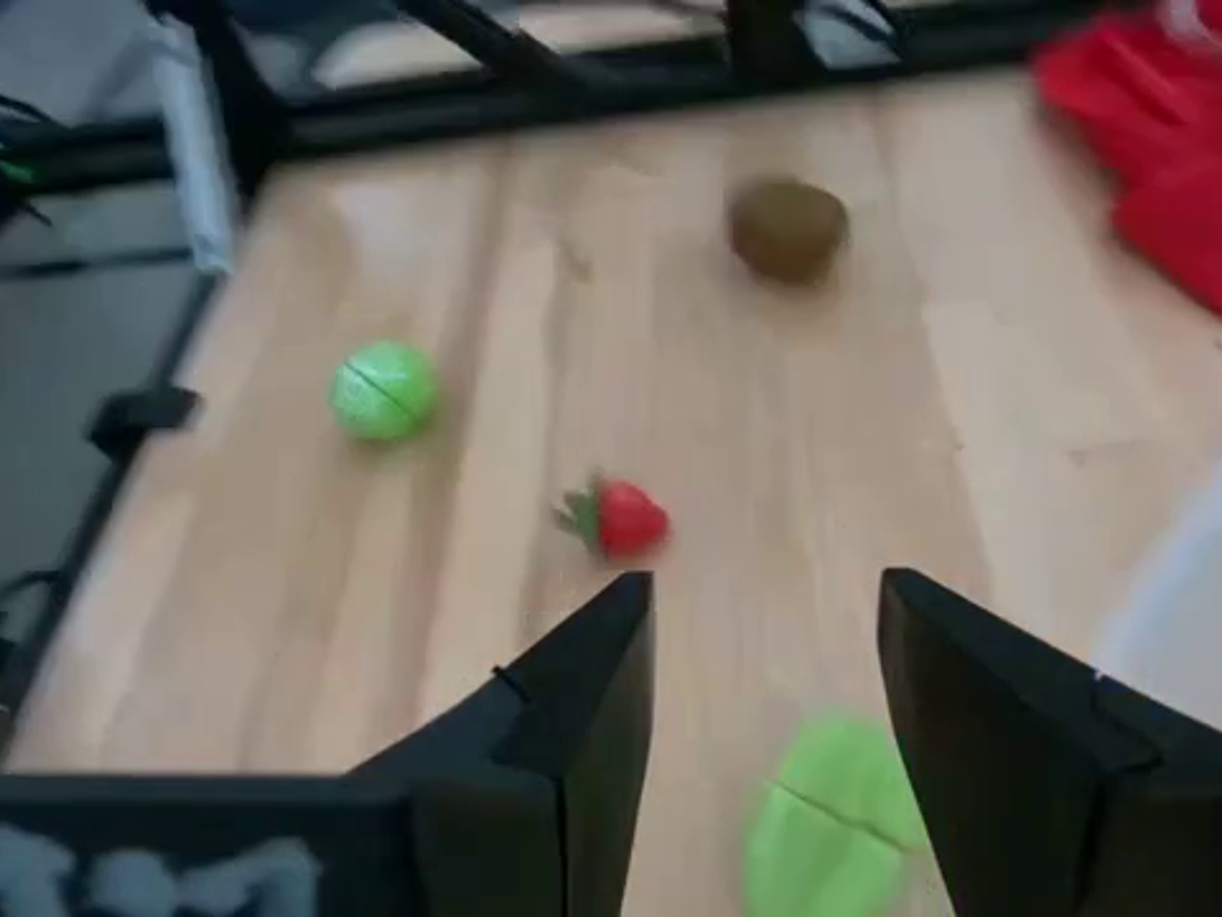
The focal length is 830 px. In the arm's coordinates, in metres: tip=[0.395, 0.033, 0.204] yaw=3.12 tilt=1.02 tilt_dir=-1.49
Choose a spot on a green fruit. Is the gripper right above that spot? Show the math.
Green fruit: at (385, 385)
Going straight down, the gripper lands at: (813, 881)
Offset right in the image ~ -0.184 m
Offset up in the image ~ 0.218 m
Image right, in the arm's axes = (cos(yaw), sin(yaw)) = (cos(3.12), sin(3.12)) = (-1.000, 0.022)
Image up, in the arm's axes = (-sin(yaw), cos(yaw)) = (-0.022, -1.000)
Move = offset right * image right + offset up * image up = -0.184 * (-1.000, 0.022) + 0.218 * (-0.022, -1.000) = (0.179, -0.222) m
Goal = tip + move = (0.395, 0.033) + (0.179, -0.222) = (0.574, -0.189) m
Length of the move = sqrt(0.179**2 + (-0.222)**2) = 0.285 m
Lined up (within 0.02 m)? 0.285 >= 0.02, so no
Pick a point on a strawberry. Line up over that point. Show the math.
Strawberry: at (612, 513)
Going straight down, the gripper lands at: (813, 881)
Offset right in the image ~ -0.071 m
Offset up in the image ~ 0.142 m
Image right, in the arm's axes = (cos(yaw), sin(yaw)) = (cos(3.12), sin(3.12)) = (-1.000, 0.022)
Image up, in the arm's axes = (-sin(yaw), cos(yaw)) = (-0.022, -1.000)
Move = offset right * image right + offset up * image up = -0.071 * (-1.000, 0.022) + 0.142 * (-0.022, -1.000) = (0.068, -0.144) m
Goal = tip + move = (0.395, 0.033) + (0.068, -0.144) = (0.463, -0.111) m
Length of the move = sqrt(0.068**2 + (-0.144)**2) = 0.159 m
Lined up before the move (within 0.02 m)? 0.159 >= 0.02, so no
